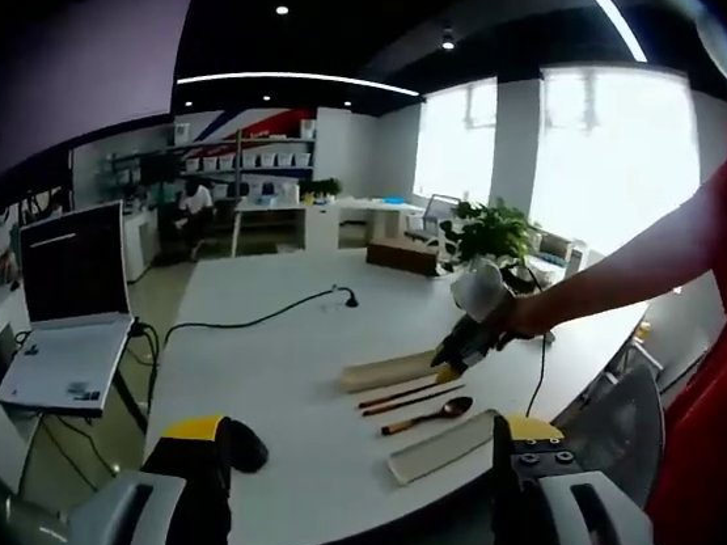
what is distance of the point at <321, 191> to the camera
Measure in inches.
135.1 in
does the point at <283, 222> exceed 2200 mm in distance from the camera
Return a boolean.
True
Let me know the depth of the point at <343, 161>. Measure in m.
5.499 m
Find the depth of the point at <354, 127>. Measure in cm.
533.9 cm
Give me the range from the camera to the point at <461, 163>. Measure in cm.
357.7 cm
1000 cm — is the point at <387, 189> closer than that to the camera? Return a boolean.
True
